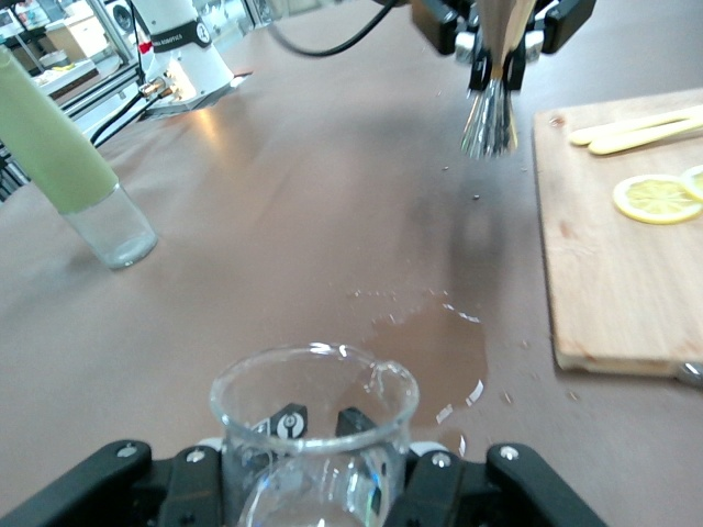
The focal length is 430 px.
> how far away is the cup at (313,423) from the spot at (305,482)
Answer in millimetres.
46 millimetres
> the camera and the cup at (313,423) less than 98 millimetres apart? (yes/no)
No
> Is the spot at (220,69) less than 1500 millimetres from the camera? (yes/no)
Yes
